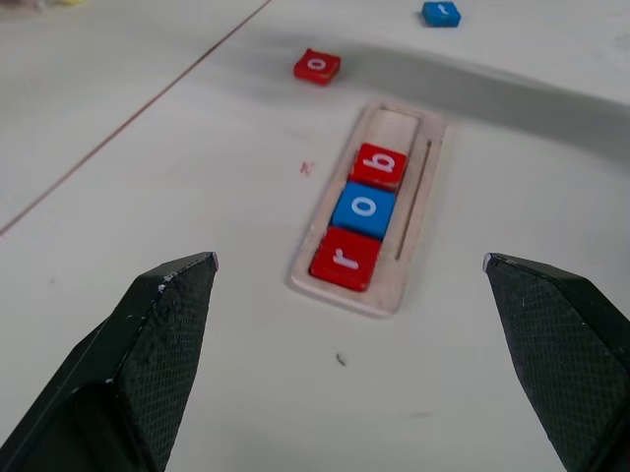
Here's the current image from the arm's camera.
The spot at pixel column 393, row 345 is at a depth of 185 mm.
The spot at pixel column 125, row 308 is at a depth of 67 mm.
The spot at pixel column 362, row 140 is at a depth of 259 mm.
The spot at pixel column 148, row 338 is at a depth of 65 mm.
